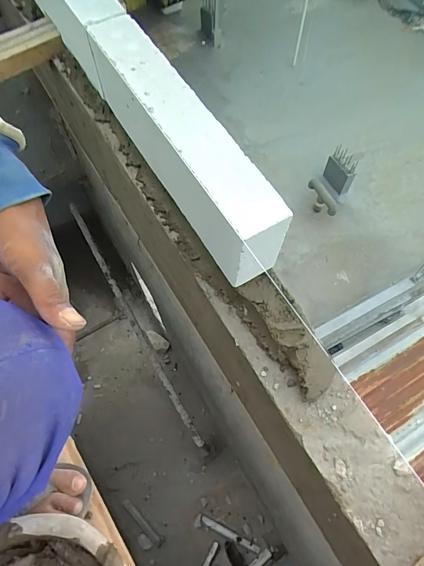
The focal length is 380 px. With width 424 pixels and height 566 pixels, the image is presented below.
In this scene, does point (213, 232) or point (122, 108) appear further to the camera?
point (122, 108)

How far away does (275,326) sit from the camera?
73.0cm

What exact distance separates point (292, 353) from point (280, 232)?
232 millimetres

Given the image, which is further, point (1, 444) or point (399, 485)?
point (399, 485)

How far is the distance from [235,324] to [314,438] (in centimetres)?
25.7

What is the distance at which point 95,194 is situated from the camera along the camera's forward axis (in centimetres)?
272.0

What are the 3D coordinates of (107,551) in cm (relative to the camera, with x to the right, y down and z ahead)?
(-10.8, 27.7, 39.3)

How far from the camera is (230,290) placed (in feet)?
2.565

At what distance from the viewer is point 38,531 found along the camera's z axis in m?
0.404

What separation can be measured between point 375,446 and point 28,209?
0.689 meters

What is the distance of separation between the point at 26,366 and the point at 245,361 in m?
0.562

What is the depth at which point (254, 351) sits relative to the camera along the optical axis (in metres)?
0.760

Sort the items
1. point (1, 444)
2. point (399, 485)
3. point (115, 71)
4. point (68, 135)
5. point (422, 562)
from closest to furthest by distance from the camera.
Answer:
point (1, 444) → point (422, 562) → point (399, 485) → point (115, 71) → point (68, 135)

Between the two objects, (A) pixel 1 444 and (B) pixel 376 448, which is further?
(B) pixel 376 448

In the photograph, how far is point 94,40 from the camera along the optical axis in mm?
759

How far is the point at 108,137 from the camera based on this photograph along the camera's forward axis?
0.962m

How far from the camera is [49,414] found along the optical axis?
26.9cm

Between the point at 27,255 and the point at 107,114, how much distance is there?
0.790m

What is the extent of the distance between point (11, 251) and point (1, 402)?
10.8 centimetres

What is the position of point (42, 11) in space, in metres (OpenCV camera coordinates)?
(-0.451, -0.721, 1.013)

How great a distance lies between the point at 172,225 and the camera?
2.777 feet

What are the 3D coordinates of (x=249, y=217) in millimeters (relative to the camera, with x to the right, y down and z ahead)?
(70, -123, 720)

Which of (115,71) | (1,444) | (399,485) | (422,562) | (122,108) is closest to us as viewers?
(1,444)
